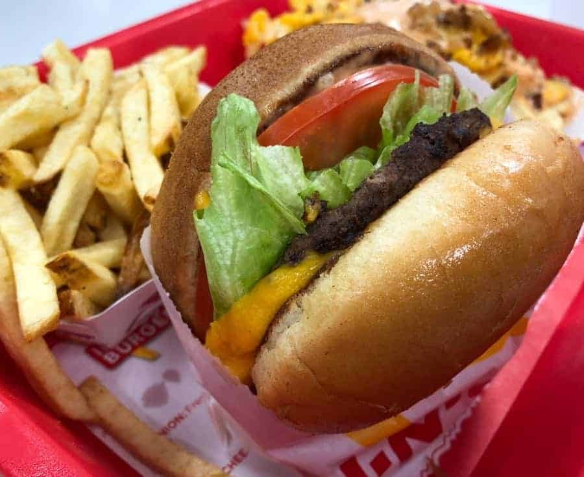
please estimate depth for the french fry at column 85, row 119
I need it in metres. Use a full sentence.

From the lens, the french fry at column 85, row 119 is about 0.32 m away.

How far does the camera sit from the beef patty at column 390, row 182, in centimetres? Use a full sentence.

The z-distance from the camera to the beef patty at column 390, row 182 is 23 cm.

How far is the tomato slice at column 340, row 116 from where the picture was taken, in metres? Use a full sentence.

The tomato slice at column 340, row 116 is at a depth of 0.25 m.

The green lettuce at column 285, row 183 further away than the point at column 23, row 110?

no

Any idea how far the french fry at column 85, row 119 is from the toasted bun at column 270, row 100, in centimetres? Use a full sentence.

The french fry at column 85, row 119 and the toasted bun at column 270, row 100 sit about 11 cm from each other.

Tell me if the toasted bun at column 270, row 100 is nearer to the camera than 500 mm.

yes

